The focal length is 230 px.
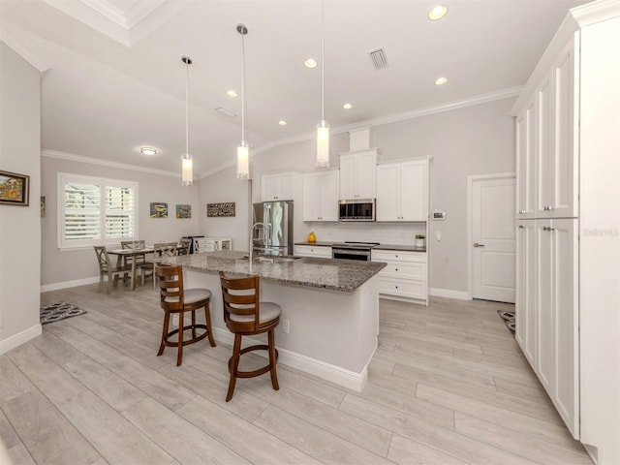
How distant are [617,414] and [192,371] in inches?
111

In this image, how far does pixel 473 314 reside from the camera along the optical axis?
3.35 metres

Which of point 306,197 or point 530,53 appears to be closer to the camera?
point 530,53

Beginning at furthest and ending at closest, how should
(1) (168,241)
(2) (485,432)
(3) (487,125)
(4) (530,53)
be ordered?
(1) (168,241), (3) (487,125), (4) (530,53), (2) (485,432)

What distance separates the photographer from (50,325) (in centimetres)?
304

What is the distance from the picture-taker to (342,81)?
11.0ft

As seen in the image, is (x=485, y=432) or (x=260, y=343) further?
(x=260, y=343)

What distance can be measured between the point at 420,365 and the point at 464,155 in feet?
11.4

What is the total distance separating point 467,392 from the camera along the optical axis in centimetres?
182

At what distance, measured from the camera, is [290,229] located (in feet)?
16.9

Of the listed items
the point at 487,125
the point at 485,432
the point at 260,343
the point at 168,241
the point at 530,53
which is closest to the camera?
the point at 485,432

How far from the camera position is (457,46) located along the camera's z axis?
2.69m

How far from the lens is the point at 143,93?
3.76m

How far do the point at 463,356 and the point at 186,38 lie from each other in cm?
445

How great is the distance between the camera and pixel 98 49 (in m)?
2.88

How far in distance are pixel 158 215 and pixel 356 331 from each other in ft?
21.8

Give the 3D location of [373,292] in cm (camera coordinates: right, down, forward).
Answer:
(62, 58, 228)

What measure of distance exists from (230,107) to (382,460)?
491cm

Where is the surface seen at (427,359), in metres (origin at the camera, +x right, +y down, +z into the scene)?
(1.14, 1.23, 2.26)

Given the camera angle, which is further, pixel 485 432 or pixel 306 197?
pixel 306 197

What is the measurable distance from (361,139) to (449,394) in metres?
4.05

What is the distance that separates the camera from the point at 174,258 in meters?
2.90

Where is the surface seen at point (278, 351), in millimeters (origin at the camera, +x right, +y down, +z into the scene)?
(-296, 1117, 2205)
